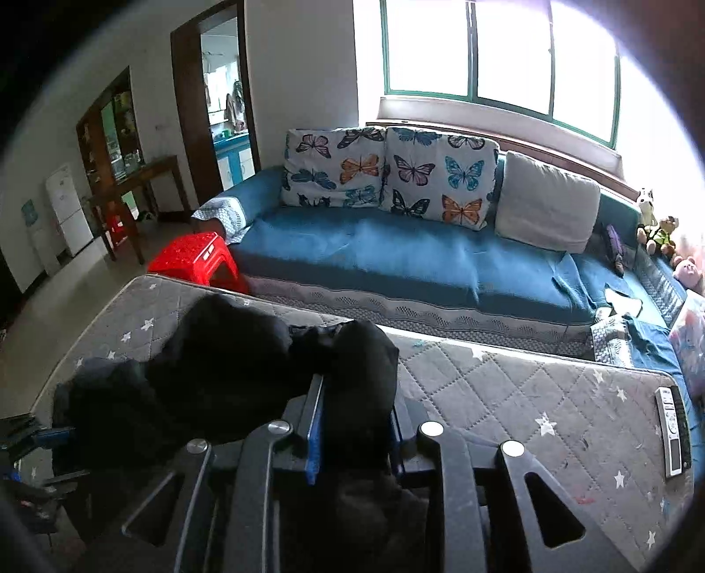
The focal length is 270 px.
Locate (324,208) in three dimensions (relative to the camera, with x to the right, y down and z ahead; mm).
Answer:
(-141, -437, 1190)

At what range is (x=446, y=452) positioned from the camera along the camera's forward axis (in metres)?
0.064

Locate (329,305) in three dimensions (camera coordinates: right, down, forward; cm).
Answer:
(-8.7, 0.5, 90.6)

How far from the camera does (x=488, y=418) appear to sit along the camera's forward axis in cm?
20.7

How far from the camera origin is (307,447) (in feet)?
0.228

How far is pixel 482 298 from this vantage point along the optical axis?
0.771m

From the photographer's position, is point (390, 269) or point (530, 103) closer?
point (390, 269)

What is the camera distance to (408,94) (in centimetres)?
146.9

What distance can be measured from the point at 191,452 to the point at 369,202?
4.024 feet

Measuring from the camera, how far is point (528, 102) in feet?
3.915

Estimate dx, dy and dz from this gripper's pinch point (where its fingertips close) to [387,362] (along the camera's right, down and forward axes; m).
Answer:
(0.011, -0.014, -0.027)

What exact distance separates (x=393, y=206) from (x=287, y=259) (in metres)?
0.563

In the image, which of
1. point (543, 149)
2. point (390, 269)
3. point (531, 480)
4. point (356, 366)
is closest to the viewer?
point (531, 480)

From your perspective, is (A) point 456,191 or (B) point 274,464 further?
(A) point 456,191

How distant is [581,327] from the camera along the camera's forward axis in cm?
69.3

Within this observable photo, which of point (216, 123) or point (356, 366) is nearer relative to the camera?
point (356, 366)

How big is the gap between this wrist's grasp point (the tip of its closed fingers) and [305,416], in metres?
0.052

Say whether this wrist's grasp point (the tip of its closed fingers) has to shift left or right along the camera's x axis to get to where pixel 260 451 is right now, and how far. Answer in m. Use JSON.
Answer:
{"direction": "left", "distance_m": 0.027}

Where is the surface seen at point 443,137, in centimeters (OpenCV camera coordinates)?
(38.0, -72.3, 97.4)

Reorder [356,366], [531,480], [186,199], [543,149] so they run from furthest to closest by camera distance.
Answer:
1. [186,199]
2. [543,149]
3. [356,366]
4. [531,480]

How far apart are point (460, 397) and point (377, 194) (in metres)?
1.097

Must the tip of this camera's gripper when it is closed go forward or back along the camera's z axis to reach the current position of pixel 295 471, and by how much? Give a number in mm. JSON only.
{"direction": "back", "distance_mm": 67}

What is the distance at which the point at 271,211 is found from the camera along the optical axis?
118.9cm

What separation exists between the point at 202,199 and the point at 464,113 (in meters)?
1.935

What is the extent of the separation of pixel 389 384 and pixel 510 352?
22.5 cm

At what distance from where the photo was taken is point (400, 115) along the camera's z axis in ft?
4.910

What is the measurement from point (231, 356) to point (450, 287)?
2.435 ft
